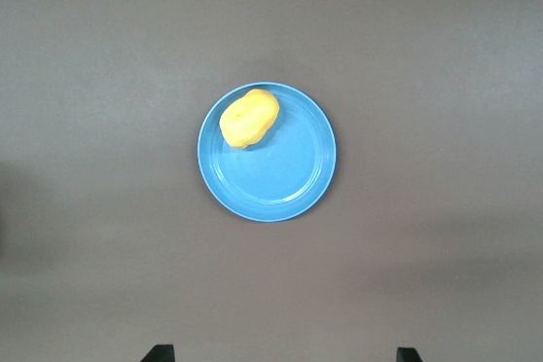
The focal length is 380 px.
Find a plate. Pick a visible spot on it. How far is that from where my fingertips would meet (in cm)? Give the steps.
Where the fingertips would meet: at (289, 354), depth ≈ 16.4 cm
Plate: at (271, 181), depth ≈ 56.6 cm
Forward = object depth − fingertip depth = 56.6 − 16.4 = 40.2 cm
Right of the fingertips ≈ -5.4 cm
Down from the fingertips ≈ -11.4 cm
Distance = √(forward² + right² + down²) = √(40.2² + (-5.4)² + (-11.4)²) = 42.1 cm
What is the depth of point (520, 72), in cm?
54.7
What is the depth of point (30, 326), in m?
0.611
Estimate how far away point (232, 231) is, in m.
0.585
